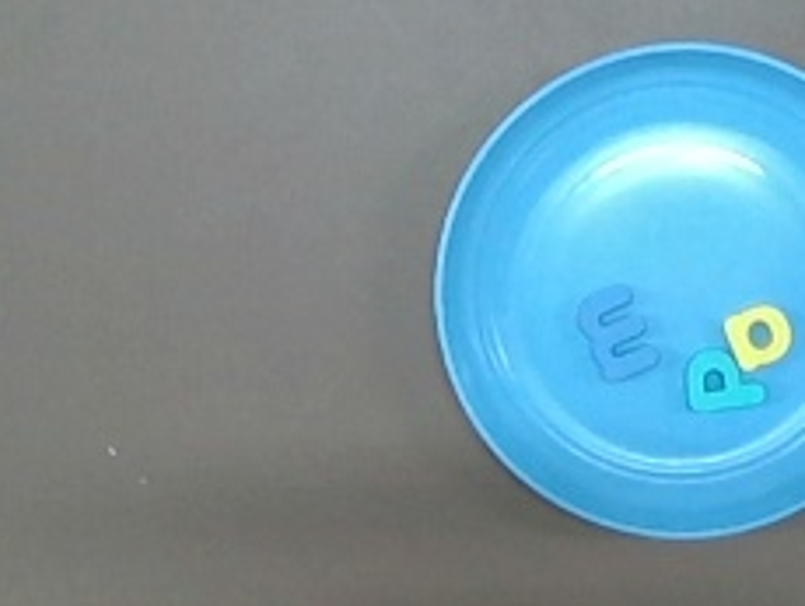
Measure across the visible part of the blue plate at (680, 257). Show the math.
Real span ~ 19.6 cm
Edge pixels: (684, 47), (684, 537)
Span in pixels = 537 - 47 = 490 px
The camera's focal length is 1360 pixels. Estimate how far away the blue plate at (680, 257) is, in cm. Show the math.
Depth = focal length * real span / span in pixels = 1360 * 19.6 / 490 = 54.4 cm
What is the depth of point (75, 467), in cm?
57.5
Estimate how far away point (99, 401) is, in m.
0.572
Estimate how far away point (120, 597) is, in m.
0.578
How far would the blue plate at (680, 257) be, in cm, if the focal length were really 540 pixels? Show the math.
Depth = focal length * real span / span in pixels = 540 * 19.6 / 490 = 21.6 cm
